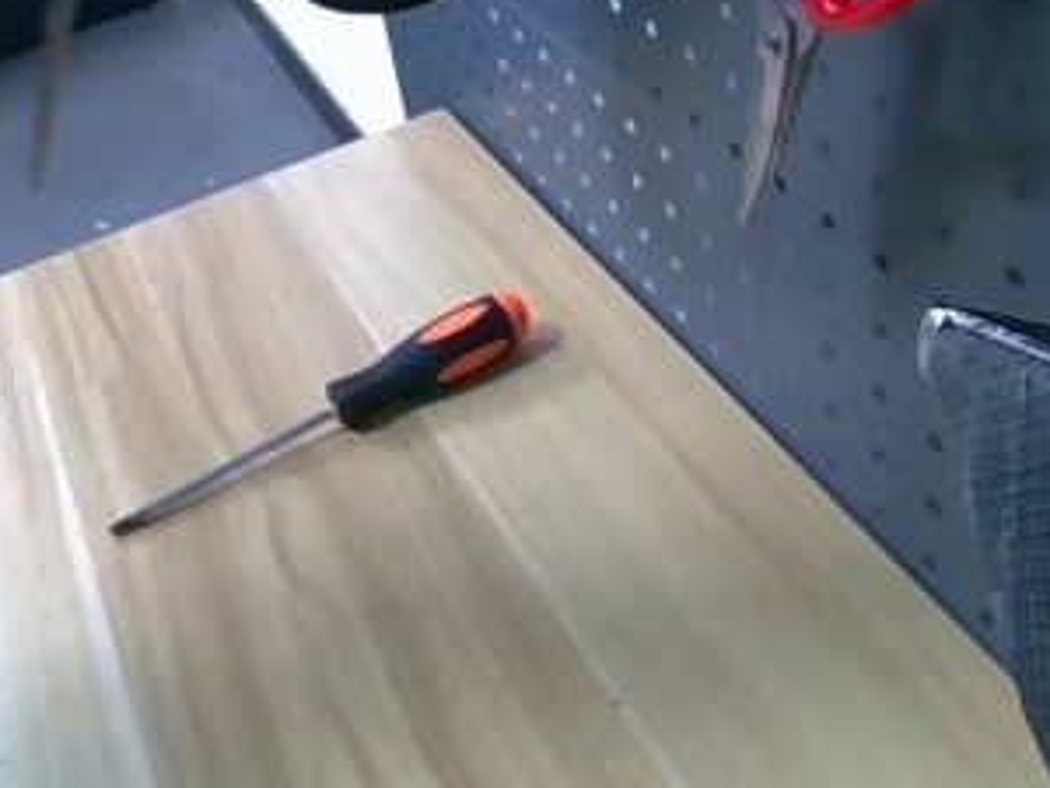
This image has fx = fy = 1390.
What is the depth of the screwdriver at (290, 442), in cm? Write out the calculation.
Real size ≈ 17.2 cm
Opposite edges: (136, 531), (528, 306)
Size in pixels = √((528 - 136)² + (531 - 306)²) = 452 px
Distance from the camera = focal length · real size / size in pixels = 1390 · 17.2 / 452 = 52.9 cm
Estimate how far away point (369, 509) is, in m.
0.491
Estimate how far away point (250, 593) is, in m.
0.474
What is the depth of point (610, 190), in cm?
55.4
